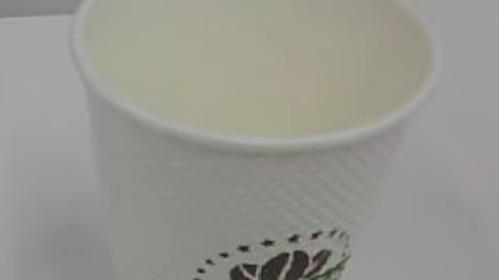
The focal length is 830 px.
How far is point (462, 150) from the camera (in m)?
0.36
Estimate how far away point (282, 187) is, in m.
0.18
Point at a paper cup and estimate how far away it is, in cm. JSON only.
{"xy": [257, 82], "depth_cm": 25.3}
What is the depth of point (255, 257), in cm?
19.7
